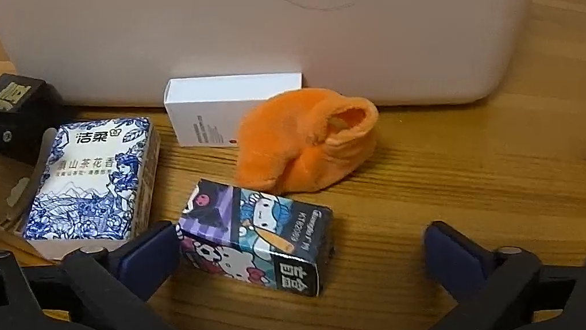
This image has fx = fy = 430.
<question>In a selfie-style mirrored version of this photo, is the gold character on the left side?
(A) yes
(B) no</question>
<answer>B</answer>
<question>If the camera panned left, would the gold character's distance from the centre of the view grow?
(A) no
(B) yes</question>
<answer>A</answer>
